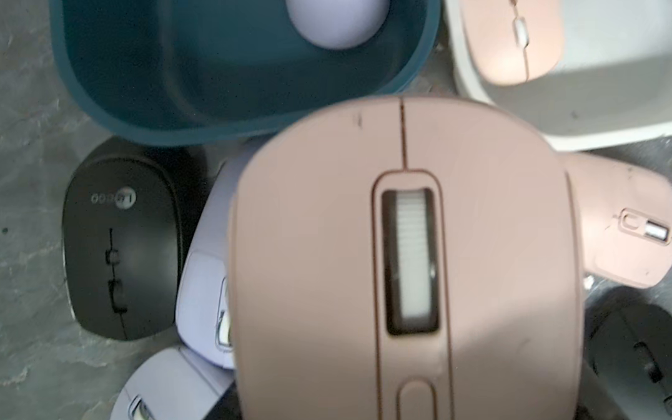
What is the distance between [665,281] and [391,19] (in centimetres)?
21.2

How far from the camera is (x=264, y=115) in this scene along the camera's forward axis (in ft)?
0.80

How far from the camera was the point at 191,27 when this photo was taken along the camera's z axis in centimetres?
24.7

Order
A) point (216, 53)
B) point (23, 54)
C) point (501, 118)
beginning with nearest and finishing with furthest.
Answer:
point (501, 118), point (216, 53), point (23, 54)

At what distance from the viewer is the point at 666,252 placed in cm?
19.6

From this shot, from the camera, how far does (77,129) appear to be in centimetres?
26.3

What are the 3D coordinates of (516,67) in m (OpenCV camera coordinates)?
(0.098, -0.072, 0.208)

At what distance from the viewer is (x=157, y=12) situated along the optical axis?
0.25 m

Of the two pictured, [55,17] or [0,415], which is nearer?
[55,17]

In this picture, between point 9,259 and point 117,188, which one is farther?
point 9,259

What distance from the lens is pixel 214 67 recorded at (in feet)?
0.81

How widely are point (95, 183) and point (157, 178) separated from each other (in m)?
0.03

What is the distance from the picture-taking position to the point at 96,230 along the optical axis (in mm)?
230

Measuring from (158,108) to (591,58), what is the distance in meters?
0.24

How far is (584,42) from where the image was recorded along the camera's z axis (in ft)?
0.71

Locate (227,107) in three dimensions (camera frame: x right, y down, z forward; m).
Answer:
(-0.059, -0.055, 0.245)

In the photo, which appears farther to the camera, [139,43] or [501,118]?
[139,43]

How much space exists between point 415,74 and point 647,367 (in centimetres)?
18.1

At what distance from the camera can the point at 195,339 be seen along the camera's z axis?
232 millimetres

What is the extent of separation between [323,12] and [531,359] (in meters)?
0.20

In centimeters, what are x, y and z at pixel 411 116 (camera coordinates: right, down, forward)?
(1.1, -1.3, 6.0)

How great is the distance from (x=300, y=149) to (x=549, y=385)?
0.162 feet

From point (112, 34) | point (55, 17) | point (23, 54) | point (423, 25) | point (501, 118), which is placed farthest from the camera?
point (23, 54)
